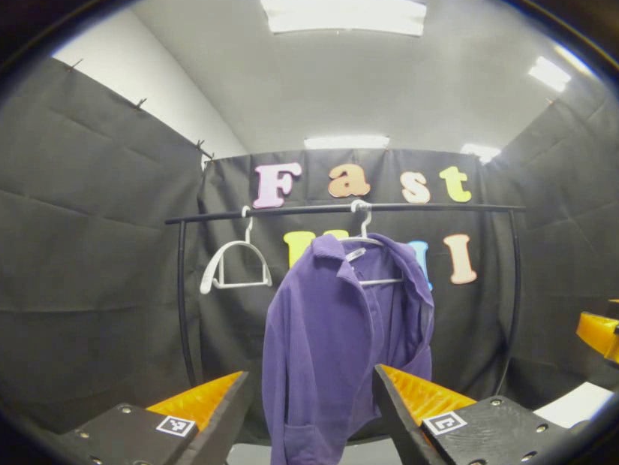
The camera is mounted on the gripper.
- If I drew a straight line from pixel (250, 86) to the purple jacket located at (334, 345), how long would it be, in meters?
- approx. 2.68 m
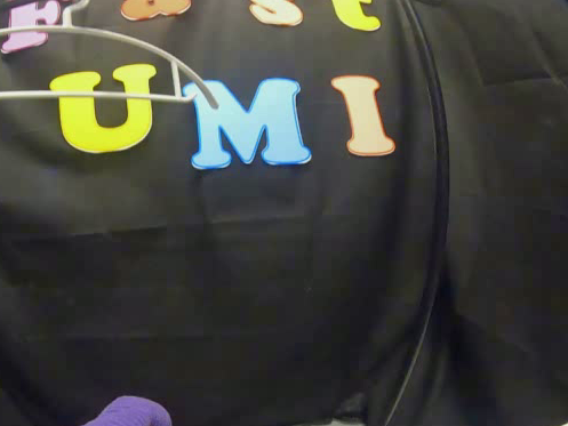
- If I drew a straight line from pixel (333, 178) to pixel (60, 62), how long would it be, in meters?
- approx. 0.90 m
